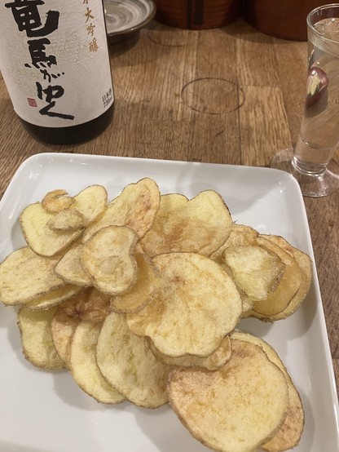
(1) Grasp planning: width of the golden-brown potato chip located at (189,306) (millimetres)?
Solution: The golden-brown potato chip located at (189,306) is roughly 52 mm across.
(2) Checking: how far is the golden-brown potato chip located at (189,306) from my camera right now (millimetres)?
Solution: The estimated depth of the golden-brown potato chip located at (189,306) from the camera is 305 mm.
